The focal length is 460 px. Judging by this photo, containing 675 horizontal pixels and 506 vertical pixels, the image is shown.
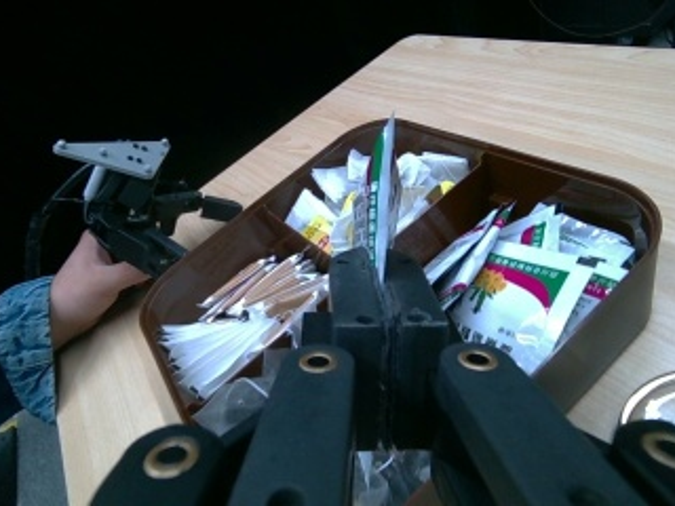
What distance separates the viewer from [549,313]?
0.220 m

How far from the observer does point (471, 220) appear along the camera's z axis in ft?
1.080

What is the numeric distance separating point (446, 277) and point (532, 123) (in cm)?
22.5

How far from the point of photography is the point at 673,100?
357 mm

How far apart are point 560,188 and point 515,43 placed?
321mm

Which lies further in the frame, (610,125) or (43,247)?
(43,247)

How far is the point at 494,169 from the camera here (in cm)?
31.1

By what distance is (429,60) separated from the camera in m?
0.572

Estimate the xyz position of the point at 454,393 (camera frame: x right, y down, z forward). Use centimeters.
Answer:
(1.7, 2.0, 6.5)

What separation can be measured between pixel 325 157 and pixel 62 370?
0.320 m

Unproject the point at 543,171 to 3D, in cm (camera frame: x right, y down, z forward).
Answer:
(12.5, -4.9, 27.8)

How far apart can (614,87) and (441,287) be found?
0.282m

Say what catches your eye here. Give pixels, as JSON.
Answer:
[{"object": "sachet", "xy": [378, 199]}]

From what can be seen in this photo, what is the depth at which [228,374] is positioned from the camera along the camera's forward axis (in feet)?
0.883

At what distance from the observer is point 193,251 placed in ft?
1.170

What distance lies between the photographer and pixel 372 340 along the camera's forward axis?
79 millimetres

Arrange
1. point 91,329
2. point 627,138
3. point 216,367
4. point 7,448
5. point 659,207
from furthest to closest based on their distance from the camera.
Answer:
point 7,448 → point 91,329 → point 627,138 → point 659,207 → point 216,367

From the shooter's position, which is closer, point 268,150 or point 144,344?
point 144,344
